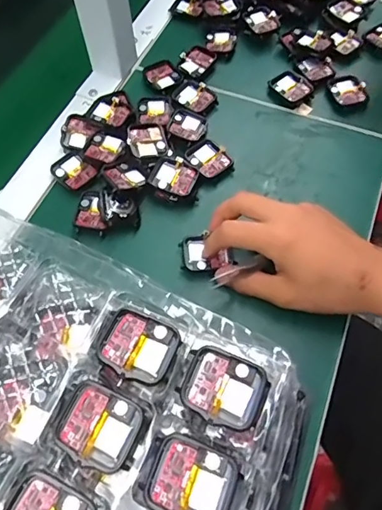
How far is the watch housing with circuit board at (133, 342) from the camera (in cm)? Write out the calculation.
Edges: (106, 333), (170, 364)
Physical size ≈ 4.2 cm
Apparent size = sqrt((170 - 106)^2 + (364 - 333)^2) = 71 px
Focal length ≈ 460 px
Depth = focal length * physical size / apparent size = 460 * 4.2 / 71 = 27.2 cm
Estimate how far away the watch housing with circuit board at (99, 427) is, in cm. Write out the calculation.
Edges: (116, 393), (81, 464)
Physical size ≈ 4.3 cm
Apparent size = sqrt((116 - 81)^2 + (464 - 393)^2) = 79 px
Depth = focal length * physical size / apparent size = 460 * 4.3 / 79 = 25.0 cm
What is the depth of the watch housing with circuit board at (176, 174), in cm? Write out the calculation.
Edges: (153, 168), (194, 185)
Physical size ≈ 4.3 cm
Apparent size = sqrt((194 - 153)^2 + (185 - 168)^2) = 44 px
Depth = focal length * physical size / apparent size = 460 * 4.3 / 44 = 45.0 cm
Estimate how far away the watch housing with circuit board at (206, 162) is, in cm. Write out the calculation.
Edges: (196, 144), (221, 176)
Physical size ≈ 4.0 cm
Apparent size = sqrt((221 - 196)^2 + (176 - 144)^2) = 41 px
Depth = focal length * physical size / apparent size = 460 * 4.0 / 41 = 44.9 cm
